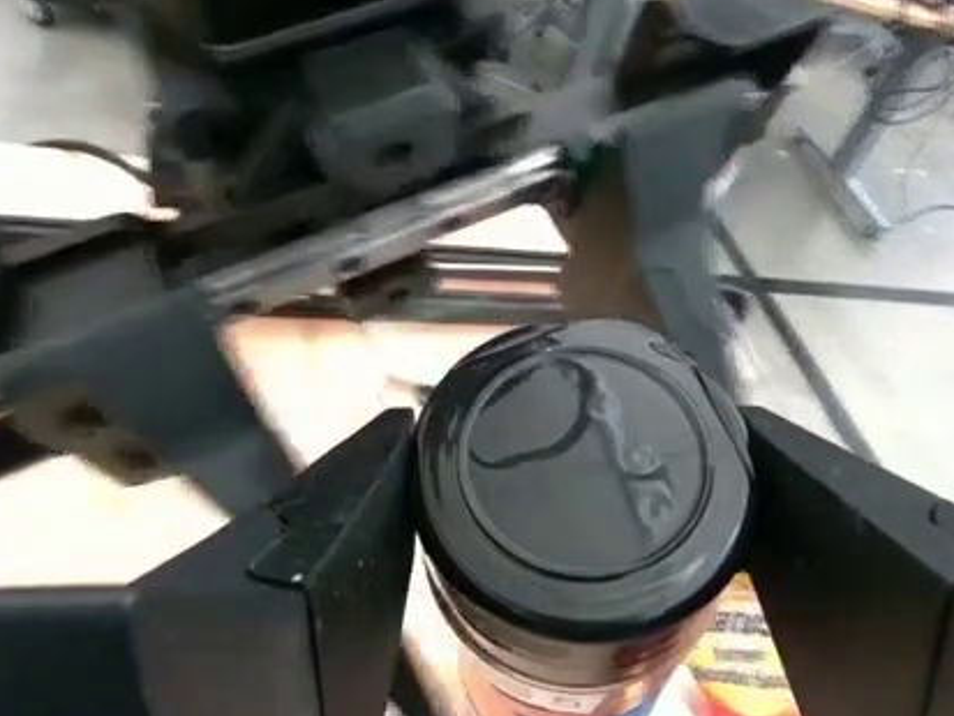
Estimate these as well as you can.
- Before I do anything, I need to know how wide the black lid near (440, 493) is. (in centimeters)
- 3.9 centimeters
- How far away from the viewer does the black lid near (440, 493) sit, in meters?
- 0.088 meters
